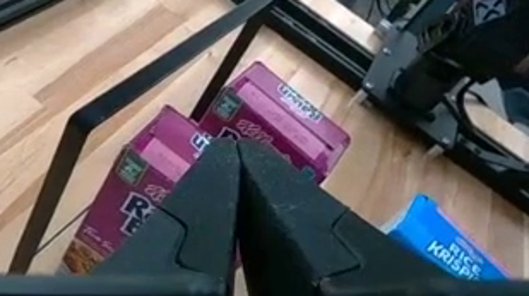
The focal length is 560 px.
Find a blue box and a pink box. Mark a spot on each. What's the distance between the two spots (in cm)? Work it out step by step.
Blue box: at (423, 228), depth ~ 29.2 cm
Pink box: at (261, 110), depth ~ 30.7 cm
Offset in the image plane ~ 10.4 cm
Depth offset = 30.7 - 29.2 = 1.5 cm
Distance = sqrt(offset in the image plane**2 + depth offset**2) = sqrt(10.4**2 + 1.5**2) = 10.5 cm
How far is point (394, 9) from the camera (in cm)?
262.9
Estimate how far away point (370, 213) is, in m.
0.54
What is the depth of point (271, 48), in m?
0.68
